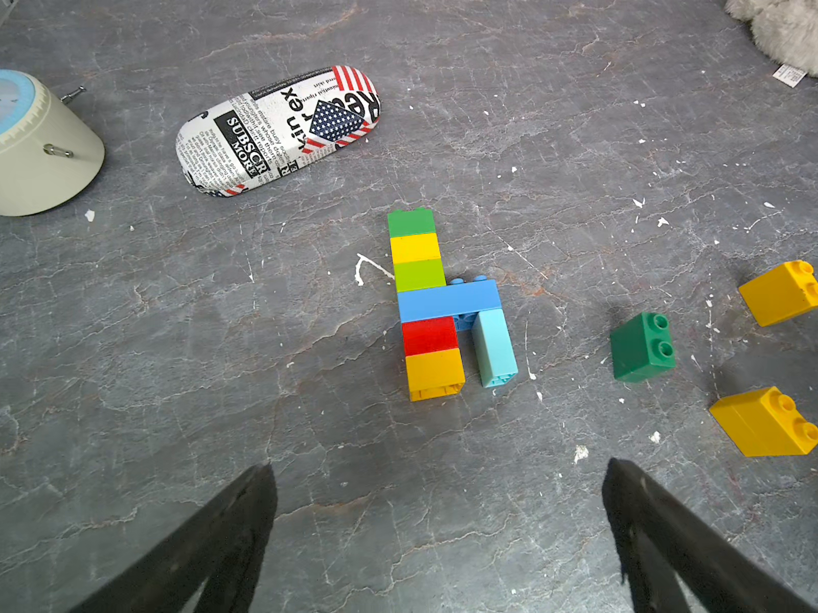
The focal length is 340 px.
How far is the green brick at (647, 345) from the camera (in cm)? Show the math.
Real size ≈ 3.8 cm
Edge pixels: (611, 352), (671, 341)
Size in pixels = √((671 - 611)² + (352 - 341)²) = 61 px
Distance from the camera = focal length · real size / size in pixels = 340 · 3.8 / 61 = 21.2 cm
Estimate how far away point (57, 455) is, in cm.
19.0
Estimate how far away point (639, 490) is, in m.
0.08
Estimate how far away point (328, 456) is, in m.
0.20
